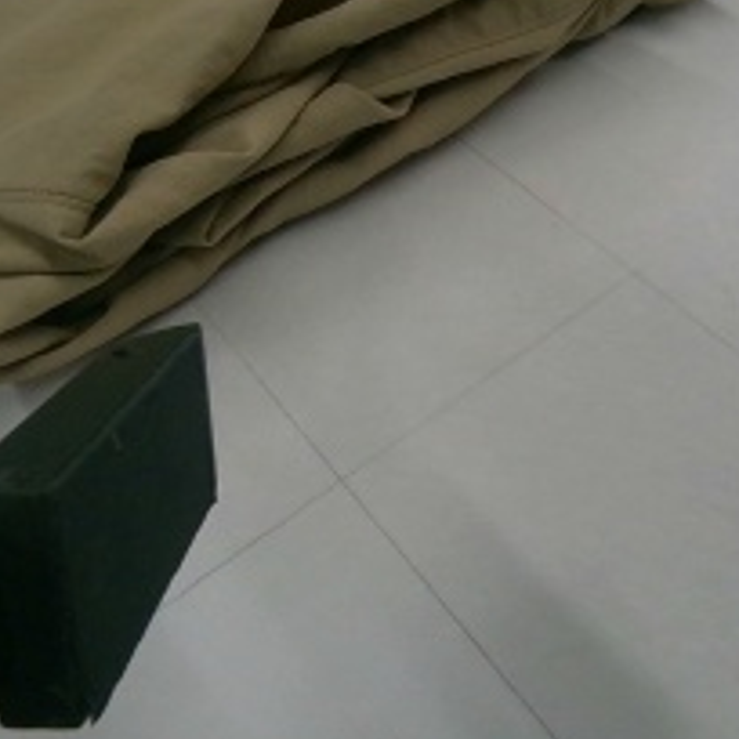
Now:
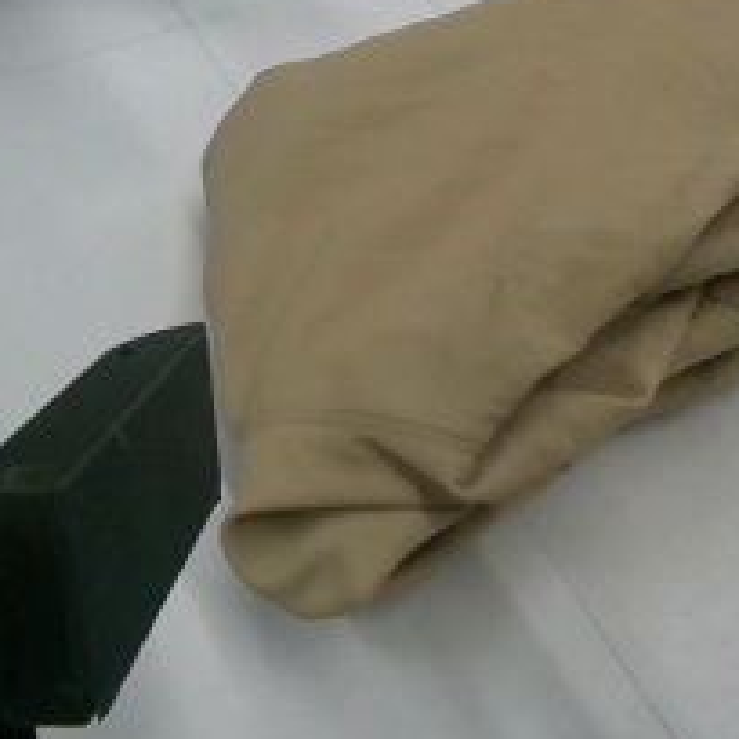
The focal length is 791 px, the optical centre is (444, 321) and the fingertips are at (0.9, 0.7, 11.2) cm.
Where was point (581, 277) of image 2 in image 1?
[175, 48]
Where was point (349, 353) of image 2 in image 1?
out of view
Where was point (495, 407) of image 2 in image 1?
[94, 163]
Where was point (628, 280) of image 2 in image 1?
[215, 44]
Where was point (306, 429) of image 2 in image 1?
out of view
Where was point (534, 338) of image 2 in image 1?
[130, 102]
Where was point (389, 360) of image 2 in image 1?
[7, 147]
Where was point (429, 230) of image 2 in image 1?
[64, 47]
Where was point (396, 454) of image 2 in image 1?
[13, 222]
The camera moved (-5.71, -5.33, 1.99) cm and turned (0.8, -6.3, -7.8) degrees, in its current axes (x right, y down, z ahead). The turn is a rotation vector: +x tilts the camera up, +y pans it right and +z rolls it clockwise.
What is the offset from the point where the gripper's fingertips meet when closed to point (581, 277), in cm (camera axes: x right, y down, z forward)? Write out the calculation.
Match in image 1: (175, 48)
Lens distortion: small
Corrected for the turn = (175, 48) rotated by (-0.8, 6.3, 7.8) degrees = (307, 41)
Shift in x = 307 - 581 = -274 px
Pixels from centre = 307 - 444 = -137 px
Depth = (focal length * move right - pixels from centre * move ahead) / shift = (791 * (-5.71) - (-137) * 1.99) / (-274) = (-4516.61 - (-272.63)) / (-274) = -4243.98 / (-274) = 15.5 cm
Right of the camera = (x - centre x) * depth / focal length = (581 - 444) * 15.5 / 791 = 2.7 cm
Down from the camera = (y - centre y) * depth / focal length = (277 - 321) * 15.5 / 791 = -0.9 cm
From the fingertips = (right, down, depth) - fingertips = (2.7, -0.9, 15.5) - (0.9, 0.7, 11.2) = (1.8, -1.6, 4.3) cm
Would closing now pinch that exact spot? no
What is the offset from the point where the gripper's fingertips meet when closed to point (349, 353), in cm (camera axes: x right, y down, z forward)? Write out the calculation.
Match in image 1: out of view, so can't triangulate
Estimated depth ≈ 15.9 cm
Right of the camera = (x - centre x) * depth / focal length = (349 - 444) * 15.9 / 791 = -1.9 cm
Down from the camera = (y - centre y) * depth / focal length = (353 - 321) * 15.9 / 791 = 0.6 cm
From the fingertips = (right, down, depth) - fingertips = (-1.9, 0.6, 15.9) - (0.9, 0.7, 11.2) = (-2.8, -0.1, 4.7) cm
Would closing now pinch that exact spot? no
